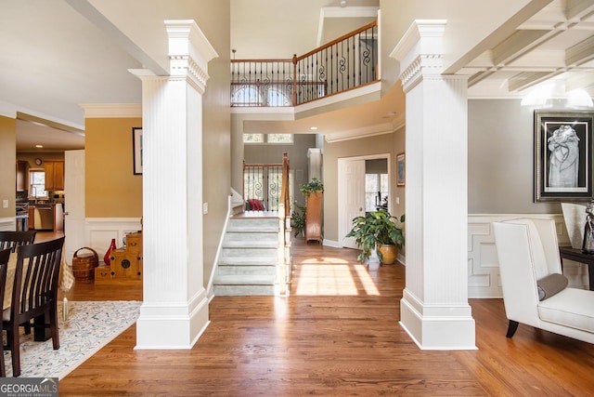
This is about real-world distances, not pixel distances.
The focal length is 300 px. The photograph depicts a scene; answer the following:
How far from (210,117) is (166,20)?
108 centimetres

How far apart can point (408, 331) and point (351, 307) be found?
2.50 feet

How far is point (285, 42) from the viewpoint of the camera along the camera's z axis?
292 inches

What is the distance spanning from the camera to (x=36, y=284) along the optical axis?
2.32 meters

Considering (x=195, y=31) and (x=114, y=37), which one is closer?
(x=114, y=37)

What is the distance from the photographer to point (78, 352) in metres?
2.41

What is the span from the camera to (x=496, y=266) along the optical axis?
359 centimetres

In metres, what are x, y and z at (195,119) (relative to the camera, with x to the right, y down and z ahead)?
(-0.92, -0.71, 2.68)

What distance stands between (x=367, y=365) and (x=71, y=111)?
6656 millimetres

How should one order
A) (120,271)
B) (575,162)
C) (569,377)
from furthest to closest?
(120,271) > (575,162) > (569,377)

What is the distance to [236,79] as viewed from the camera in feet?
30.8

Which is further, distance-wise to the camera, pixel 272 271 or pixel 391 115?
pixel 391 115

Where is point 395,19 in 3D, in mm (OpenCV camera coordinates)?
(1096, -1987, 3295)

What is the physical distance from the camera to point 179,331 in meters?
2.46

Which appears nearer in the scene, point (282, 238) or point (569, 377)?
point (569, 377)

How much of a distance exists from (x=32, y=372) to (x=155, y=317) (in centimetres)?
84

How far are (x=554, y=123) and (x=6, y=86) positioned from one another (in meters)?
7.34

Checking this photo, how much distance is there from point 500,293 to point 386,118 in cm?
324

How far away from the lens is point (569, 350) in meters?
2.42

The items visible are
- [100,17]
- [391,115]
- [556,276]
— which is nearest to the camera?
[100,17]

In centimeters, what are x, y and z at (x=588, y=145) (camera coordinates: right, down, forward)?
(343, -62, 349)

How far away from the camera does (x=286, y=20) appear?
648 cm

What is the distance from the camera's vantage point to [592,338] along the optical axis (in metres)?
2.22
